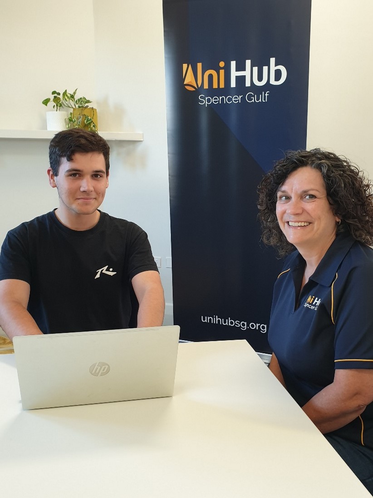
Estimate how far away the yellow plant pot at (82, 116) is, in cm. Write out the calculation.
Opposite edges: (72, 117), (97, 117)
Physical size ≈ 18.1 cm
Size in pixels = 97 - 72 = 25 px
Focal length ≈ 480 px
Distance = focal length × physical size / size in pixels = 480 × 18.1 / 25 = 347.5 cm
